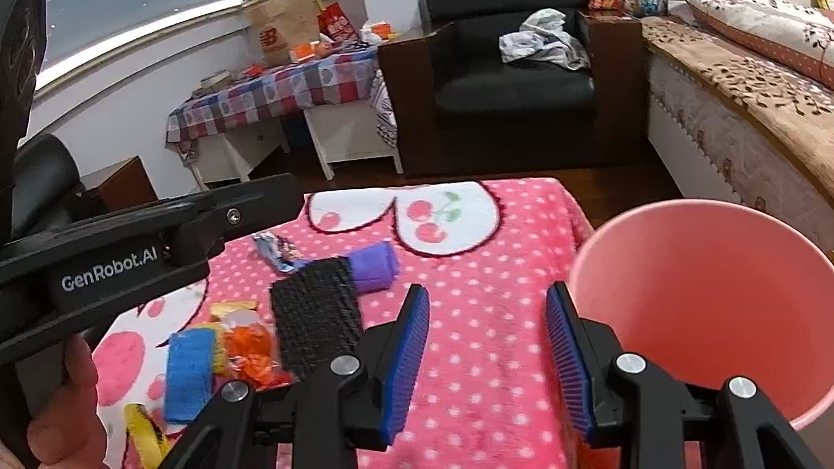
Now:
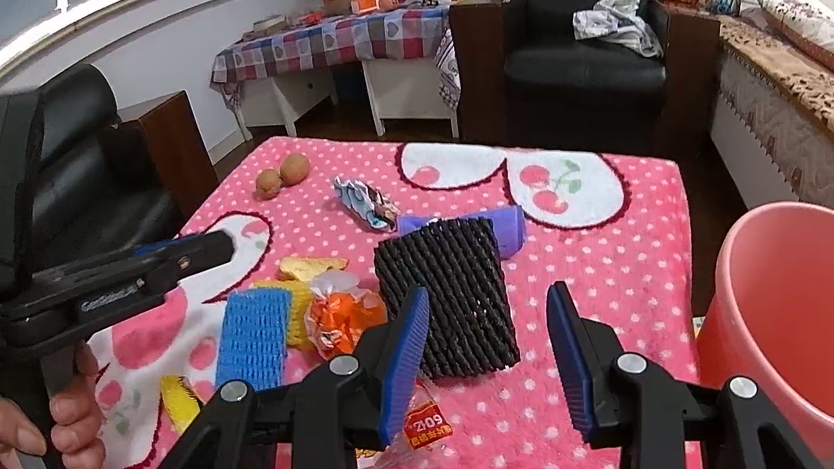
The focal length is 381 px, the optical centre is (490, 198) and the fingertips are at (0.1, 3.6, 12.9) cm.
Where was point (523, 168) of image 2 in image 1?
[410, 204]
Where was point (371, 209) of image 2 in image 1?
[278, 256]
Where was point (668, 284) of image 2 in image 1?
[525, 299]
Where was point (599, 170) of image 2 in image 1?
[478, 197]
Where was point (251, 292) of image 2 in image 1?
[189, 333]
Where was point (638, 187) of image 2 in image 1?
[513, 208]
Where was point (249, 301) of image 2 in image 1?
[186, 341]
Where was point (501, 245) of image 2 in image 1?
[371, 279]
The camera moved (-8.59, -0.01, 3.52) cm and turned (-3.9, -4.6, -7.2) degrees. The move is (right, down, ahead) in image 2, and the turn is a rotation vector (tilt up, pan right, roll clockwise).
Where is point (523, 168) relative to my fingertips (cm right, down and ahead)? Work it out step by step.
In image 1: (410, 204)
Lens distortion: small
Corrected for the turn = (410, 204) rotated by (3.9, 4.6, 7.2) degrees = (443, 170)
Parallax in x = 443 − 523 = -80 px
Pixels from centre = 443 − 490 = -47 px
Depth = (focal length × move right − pixels from centre × move ahead) ÷ parallax = (381 × (-8.59) − (-47) × 3.52) ÷ (-80) = (-3272.79 − (-165.44)) ÷ (-80) = -3107.35 ÷ (-80) = 38.8 cm
Right of the camera = (x − centre x) × depth ÷ focal length = (523 − 490) × 38.8 ÷ 381 = 3.4 cm
Down from the camera = (y − centre y) × depth ÷ focal length = (168 − 198) × 38.8 ÷ 381 = -3.1 cm
Offset = (right, down, depth) − fingertips = (3.4, -3.1, 38.8) − (0.1, 3.6, 12.9) = (3.3, -6.7, 25.9) cm
If I closed now, would that point be between the fingertips? no
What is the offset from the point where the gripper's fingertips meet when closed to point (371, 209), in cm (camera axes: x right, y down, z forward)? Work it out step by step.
In image 1: (278, 256)
Lens distortion: too large to triangulate
Depth by eye ≈ 31.9 cm
Right of the camera ≈ -10.3 cm
Down from the camera ≈ 0.9 cm
Offset = (right, down, depth) − fingertips = (-10.3, 0.9, 31.9) − (0.1, 3.6, 12.9) = (-10.4, -2.7, 19.0) cm
If I closed now, would that point be between the fingertips? no
